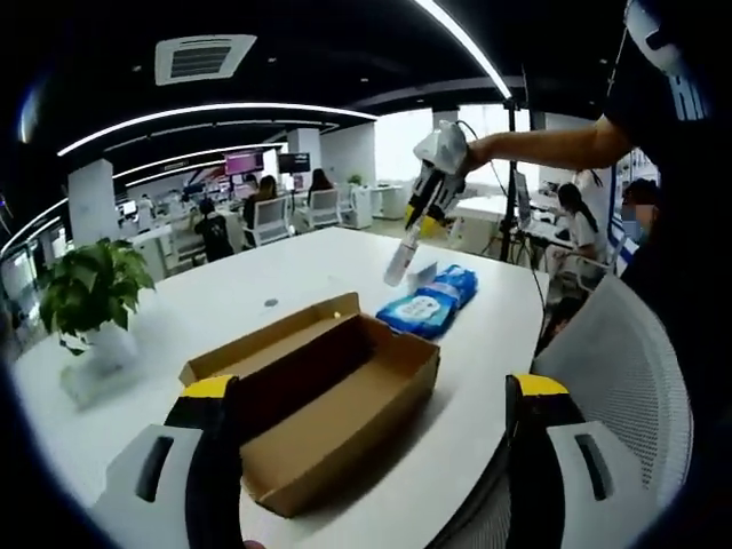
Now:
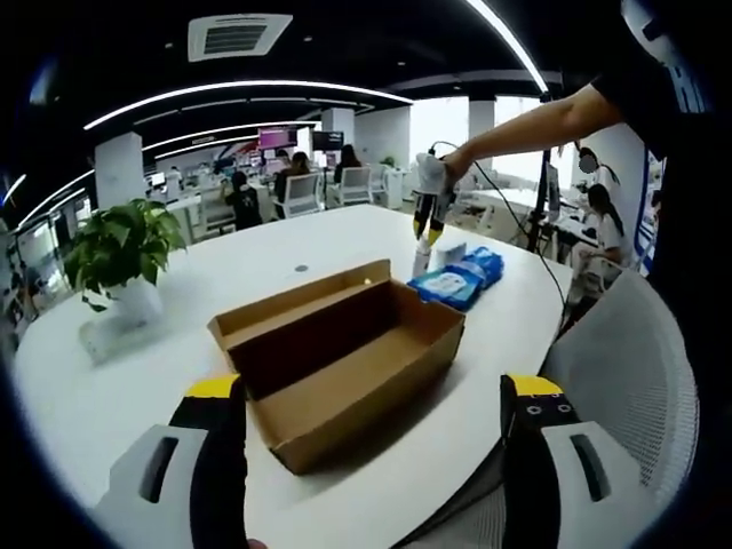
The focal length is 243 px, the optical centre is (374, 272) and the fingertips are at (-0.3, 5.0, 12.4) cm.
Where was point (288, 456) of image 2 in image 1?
[276, 504]
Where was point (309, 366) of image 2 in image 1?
[287, 408]
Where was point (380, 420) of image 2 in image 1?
[364, 459]
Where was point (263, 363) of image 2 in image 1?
[241, 406]
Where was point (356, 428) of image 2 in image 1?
[339, 470]
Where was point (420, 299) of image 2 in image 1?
[391, 331]
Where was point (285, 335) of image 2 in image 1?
[258, 381]
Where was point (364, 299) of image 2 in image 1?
[334, 335]
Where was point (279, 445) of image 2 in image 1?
[263, 496]
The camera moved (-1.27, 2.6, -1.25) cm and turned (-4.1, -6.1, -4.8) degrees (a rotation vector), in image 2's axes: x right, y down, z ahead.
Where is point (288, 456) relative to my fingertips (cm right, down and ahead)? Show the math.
In image 1: (276, 504)
Lens distortion: too large to triangulate
Depth ≈ 16.4 cm
Right of the camera ≈ -7.9 cm
Down from the camera ≈ 16.9 cm
Offset = (right, down, depth) − fingertips = (-7.9, 16.9, 16.4) − (-0.3, 5.0, 12.4) = (-7.6, 11.9, 4.0) cm
Between the fingers? no
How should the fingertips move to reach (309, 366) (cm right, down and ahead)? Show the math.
In image 1: (287, 408)
Lens distortion: too large to triangulate
Depth ≈ 33.8 cm
Right of the camera ≈ -9.8 cm
Down from the camera ≈ 14.2 cm
Offset = (right, down, depth) − fingertips = (-9.8, 14.2, 33.8) − (-0.3, 5.0, 12.4) = (-9.5, 9.2, 21.4) cm
Between the fingers? no
